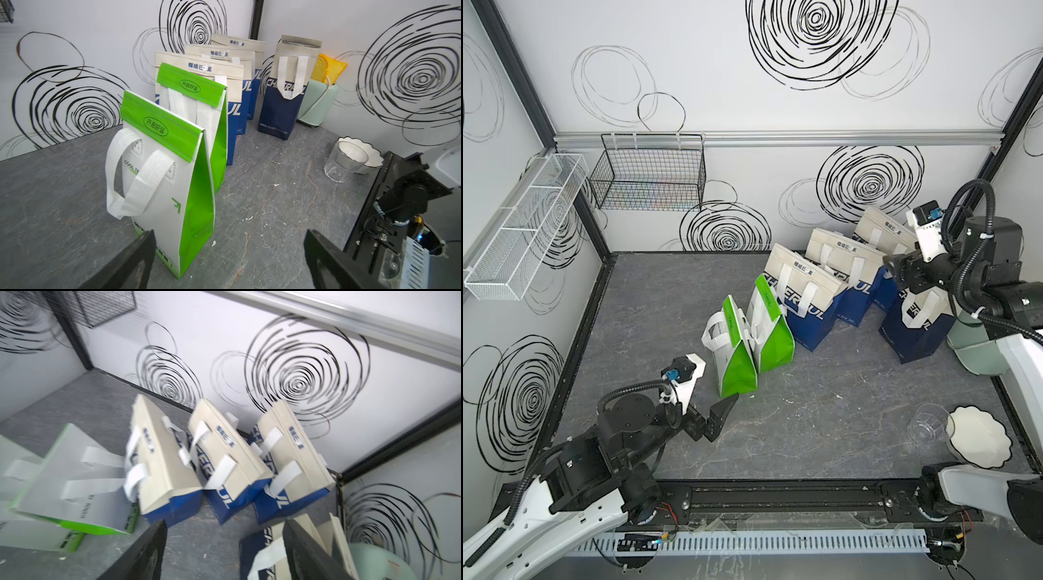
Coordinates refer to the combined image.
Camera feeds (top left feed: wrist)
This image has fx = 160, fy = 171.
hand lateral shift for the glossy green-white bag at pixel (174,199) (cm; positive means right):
-6.3
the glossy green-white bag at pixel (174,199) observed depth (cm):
18.6
